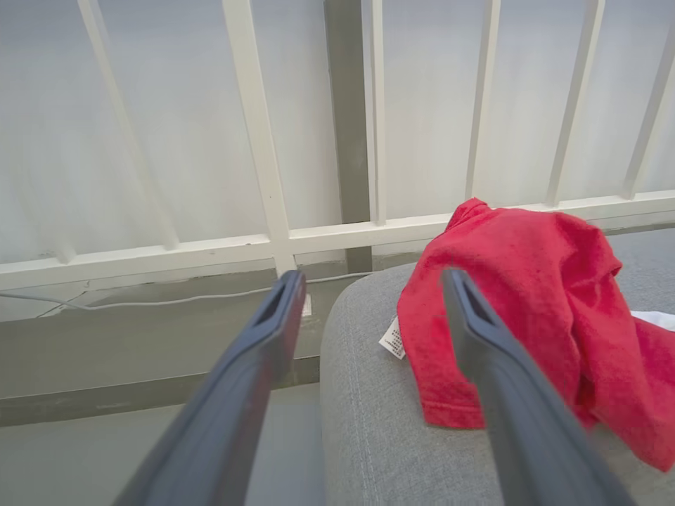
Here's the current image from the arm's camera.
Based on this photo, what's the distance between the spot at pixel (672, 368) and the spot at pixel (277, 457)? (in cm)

55.3cm

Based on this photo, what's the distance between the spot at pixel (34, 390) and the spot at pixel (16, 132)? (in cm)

54.9cm

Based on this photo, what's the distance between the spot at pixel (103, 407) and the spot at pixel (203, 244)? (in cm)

35.4cm

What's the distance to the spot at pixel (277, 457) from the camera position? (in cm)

56.2cm

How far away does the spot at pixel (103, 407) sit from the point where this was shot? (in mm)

657mm

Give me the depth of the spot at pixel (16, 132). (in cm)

76.4cm

